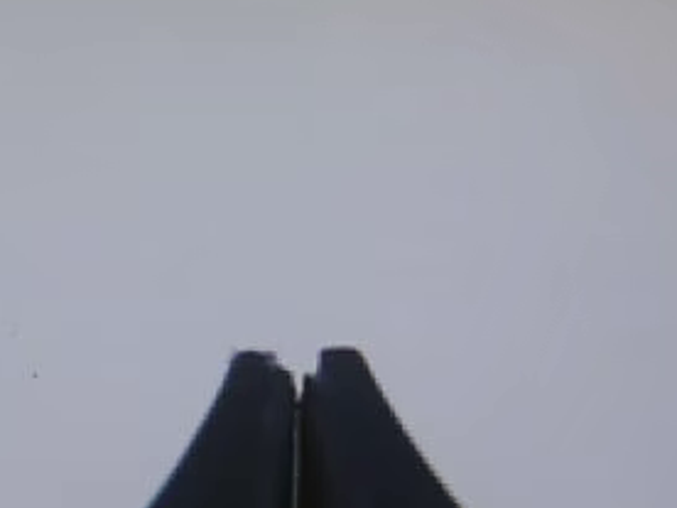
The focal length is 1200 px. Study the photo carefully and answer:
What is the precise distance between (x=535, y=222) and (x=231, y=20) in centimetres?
13.9

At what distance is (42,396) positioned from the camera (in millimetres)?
361

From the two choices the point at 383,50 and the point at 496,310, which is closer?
the point at 496,310

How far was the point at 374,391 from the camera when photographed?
109 mm

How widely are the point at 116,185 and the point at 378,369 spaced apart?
0.11 meters

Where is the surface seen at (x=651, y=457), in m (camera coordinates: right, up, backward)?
(0.092, -0.060, -0.368)

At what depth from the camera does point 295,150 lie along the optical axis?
421 millimetres

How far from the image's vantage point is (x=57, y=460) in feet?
1.15

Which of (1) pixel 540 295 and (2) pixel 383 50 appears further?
(2) pixel 383 50

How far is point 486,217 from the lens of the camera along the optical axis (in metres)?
0.41

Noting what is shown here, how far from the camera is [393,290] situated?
39.3cm

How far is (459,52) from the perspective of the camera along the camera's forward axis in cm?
45.6

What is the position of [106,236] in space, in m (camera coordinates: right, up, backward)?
(-0.076, 0.006, -0.394)

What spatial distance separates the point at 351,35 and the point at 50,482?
20.3 cm

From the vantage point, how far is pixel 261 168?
41.5cm

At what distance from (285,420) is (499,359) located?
286 millimetres

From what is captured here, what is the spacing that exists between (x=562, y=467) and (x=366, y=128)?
5.39 inches

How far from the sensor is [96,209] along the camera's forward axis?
15.72 inches

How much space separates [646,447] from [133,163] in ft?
0.62

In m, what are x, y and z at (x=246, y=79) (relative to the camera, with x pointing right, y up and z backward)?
(-0.034, 0.064, -0.438)

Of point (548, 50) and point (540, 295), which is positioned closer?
point (540, 295)
